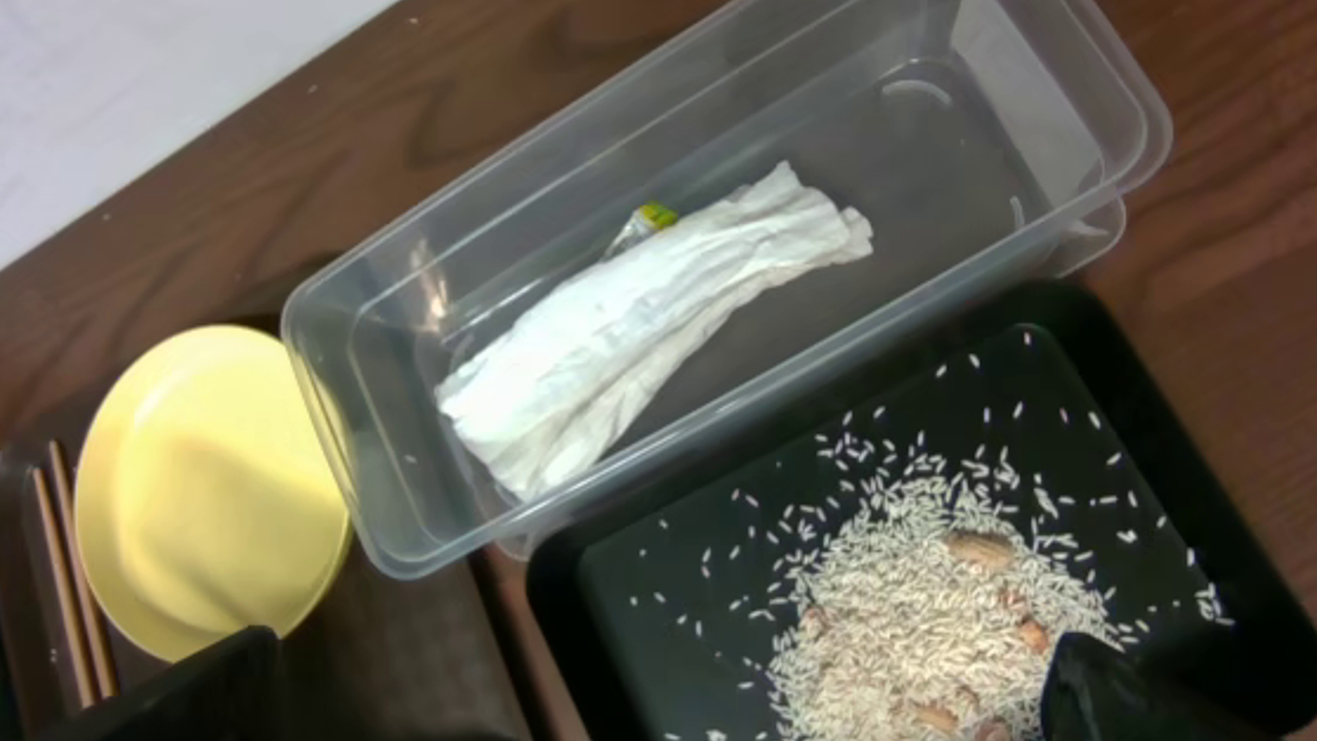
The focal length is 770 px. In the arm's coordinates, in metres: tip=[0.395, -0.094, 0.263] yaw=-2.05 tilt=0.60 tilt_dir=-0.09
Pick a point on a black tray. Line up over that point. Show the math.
Black tray: at (654, 673)
Going straight down, the gripper lands at: (808, 566)
Gap right in the image ≈ -0.073 m
Gap up in the image ≈ -0.052 m
Image right, in the arm's axes = (cos(yaw), sin(yaw)) = (cos(-2.05), sin(-2.05)) = (-0.461, -0.887)
Image up, in the arm's axes = (-sin(yaw), cos(yaw)) = (0.887, -0.461)
Move = gap right × image right + gap up × image up = -0.073 × (-0.461, -0.887) + (-0.052) × (0.887, -0.461) = (-0.012, 0.089) m
Target = tip + move = (0.395, -0.094) + (-0.012, 0.089) = (0.383, -0.005) m
Length of the move = √((-0.012)² + 0.089²) = 0.090 m
Lined up before moving (within 0.02 m)? 0.090 ≥ 0.02, so no
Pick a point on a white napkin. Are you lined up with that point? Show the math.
White napkin: at (546, 397)
Going straight down, the gripper lands at: (808, 566)
Gap right in the image ≈ -0.113 m
Gap up in the image ≈ 0.077 m
Image right, in the arm's axes = (cos(yaw), sin(yaw)) = (cos(-2.05), sin(-2.05)) = (-0.461, -0.887)
Image up, in the arm's axes = (-sin(yaw), cos(yaw)) = (0.887, -0.461)
Move = gap right × image right + gap up × image up = -0.113 × (-0.461, -0.887) + 0.077 × (0.887, -0.461) = (0.120, 0.065) m
Target = tip + move = (0.395, -0.094) + (0.120, 0.065) = (0.515, -0.029) m
Length of the move = √(0.120² + 0.065²) = 0.136 m
Lined up (within 0.02 m)? 0.136 ≥ 0.02, so no
